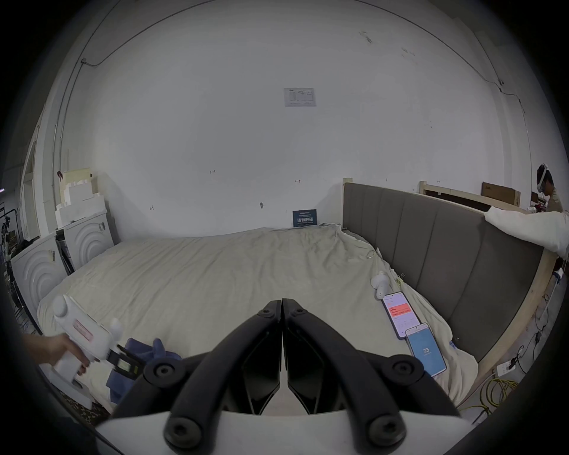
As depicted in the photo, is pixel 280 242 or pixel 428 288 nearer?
pixel 428 288

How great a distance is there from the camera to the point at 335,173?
115.4cm

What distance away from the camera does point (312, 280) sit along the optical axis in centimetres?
57.5

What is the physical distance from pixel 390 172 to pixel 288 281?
1209 mm

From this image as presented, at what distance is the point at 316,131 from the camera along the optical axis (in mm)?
1060

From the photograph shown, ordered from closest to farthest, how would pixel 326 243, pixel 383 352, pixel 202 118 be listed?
1. pixel 383 352
2. pixel 326 243
3. pixel 202 118

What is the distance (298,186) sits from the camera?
3.855 feet

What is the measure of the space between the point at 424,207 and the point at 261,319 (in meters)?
0.532

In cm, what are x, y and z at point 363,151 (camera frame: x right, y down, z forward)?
(59.9, -58.1, 110.7)

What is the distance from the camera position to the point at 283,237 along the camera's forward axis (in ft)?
3.369

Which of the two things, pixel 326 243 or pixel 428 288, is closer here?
pixel 428 288

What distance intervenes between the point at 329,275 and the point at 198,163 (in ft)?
3.757

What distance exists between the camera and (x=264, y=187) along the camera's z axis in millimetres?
1166

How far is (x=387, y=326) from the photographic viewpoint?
1.128ft

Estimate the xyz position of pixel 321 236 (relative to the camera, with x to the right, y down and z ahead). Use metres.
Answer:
(0.212, 0.051, 0.953)

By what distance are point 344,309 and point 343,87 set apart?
1.432 metres

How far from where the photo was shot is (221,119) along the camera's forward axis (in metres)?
0.999

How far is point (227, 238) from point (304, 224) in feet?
1.870

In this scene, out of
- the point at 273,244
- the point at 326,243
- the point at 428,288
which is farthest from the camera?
the point at 273,244

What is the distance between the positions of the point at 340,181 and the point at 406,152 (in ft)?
2.289

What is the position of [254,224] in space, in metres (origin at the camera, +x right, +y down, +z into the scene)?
(-0.226, -0.029, 1.238)

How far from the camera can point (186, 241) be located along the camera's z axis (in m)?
1.068

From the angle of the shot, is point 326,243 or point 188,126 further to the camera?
point 188,126
